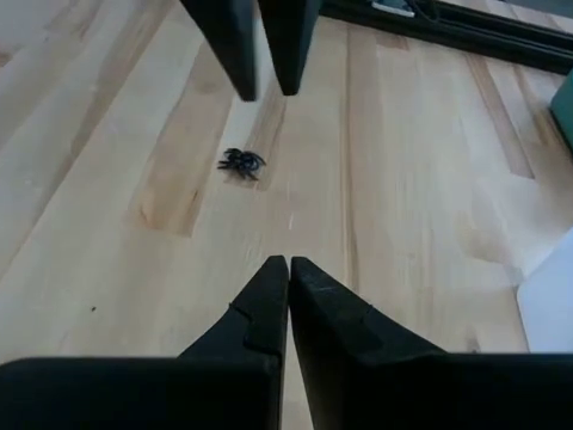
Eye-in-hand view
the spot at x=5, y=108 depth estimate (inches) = 10.1
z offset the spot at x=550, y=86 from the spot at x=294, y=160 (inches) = 6.5
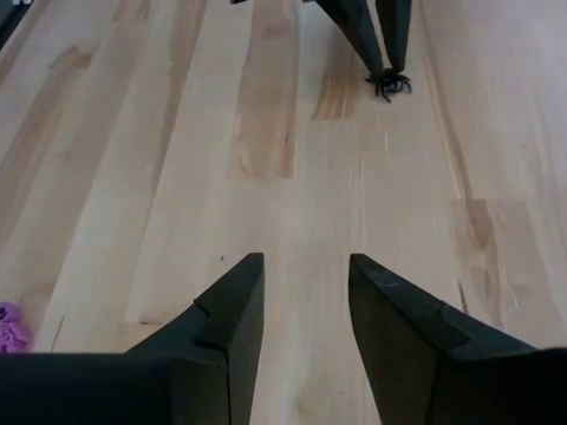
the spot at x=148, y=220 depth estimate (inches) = 9.2
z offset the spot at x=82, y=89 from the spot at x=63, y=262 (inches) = 3.2
